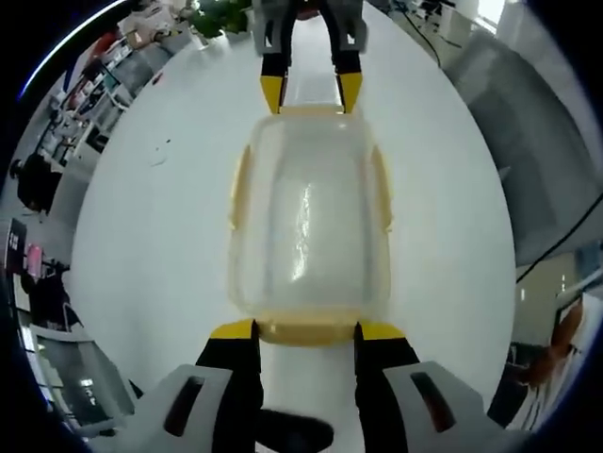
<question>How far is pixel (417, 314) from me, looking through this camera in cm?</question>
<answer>16.9</answer>
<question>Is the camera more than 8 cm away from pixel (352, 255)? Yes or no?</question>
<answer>Yes</answer>
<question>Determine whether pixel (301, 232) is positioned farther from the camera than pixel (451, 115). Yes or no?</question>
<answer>No</answer>
